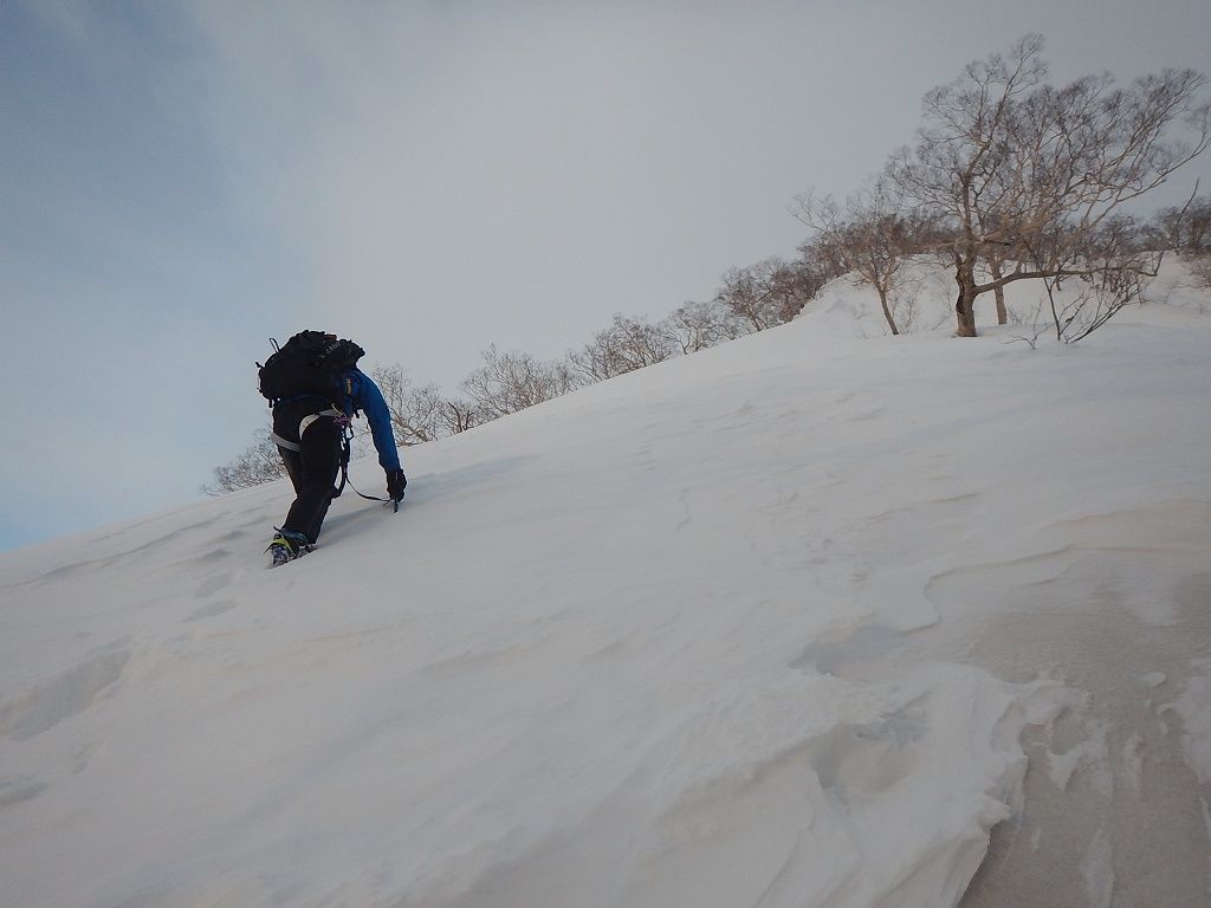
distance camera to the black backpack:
3.01 m
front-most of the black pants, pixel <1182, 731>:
pixel <1182, 731>
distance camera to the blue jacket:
3.29 m
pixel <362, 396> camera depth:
3.30 m
